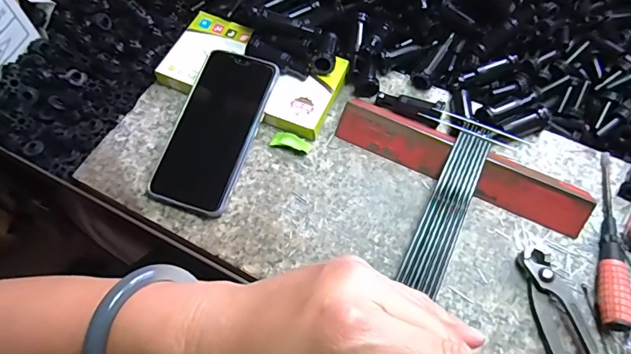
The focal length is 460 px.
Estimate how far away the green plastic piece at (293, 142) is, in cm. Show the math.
Edge pixels: (271, 138), (312, 147)
True size parallel to the image plane: about 4.0 cm
Size in the image = sqrt((312 - 271)^2 + (147 - 138)^2) = 42 px
Distance from the camera = focal length * true size / size in the image = 460 * 4.0 / 42 = 43.8 cm
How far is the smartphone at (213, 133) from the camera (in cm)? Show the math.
Edge pixels: (244, 54), (180, 207)
True size parallel to the image plane: about 15.4 cm
Size in the image = sqrt((244 - 180)^2 + (207 - 54)^2) = 166 px
Distance from the camera = focal length * true size / size in the image = 460 * 15.4 / 166 = 42.7 cm
